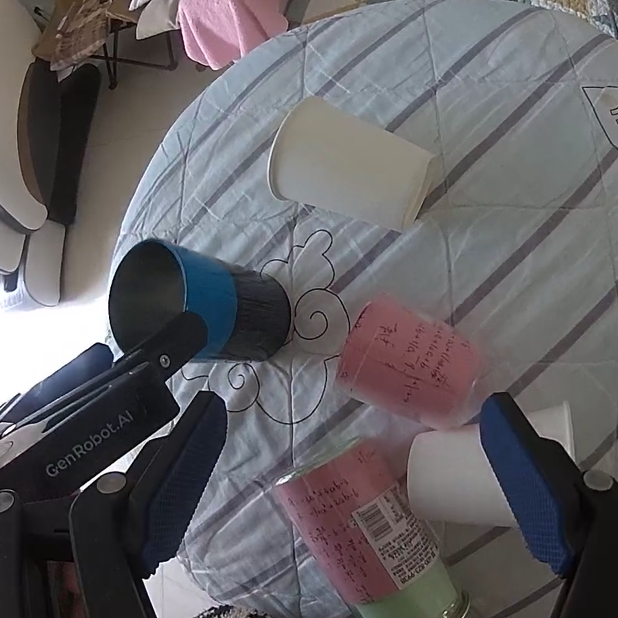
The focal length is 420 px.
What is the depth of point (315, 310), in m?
0.28
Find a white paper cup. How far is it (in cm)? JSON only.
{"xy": [352, 175], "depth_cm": 23.0}
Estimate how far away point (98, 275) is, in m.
1.33
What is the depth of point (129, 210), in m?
0.35
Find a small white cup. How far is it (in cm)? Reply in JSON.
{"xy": [459, 478], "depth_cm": 18.7}
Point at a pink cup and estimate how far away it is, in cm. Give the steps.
Position in the image: (409, 365)
Edges: (394, 413), (437, 321)
Size in the image = √((437 - 394)² + (413 - 321)²) = 102 px
Actual size ≈ 5.3 cm
Depth = focal length · actual size / size in the image = 420 · 5.3 / 102 = 21.8 cm
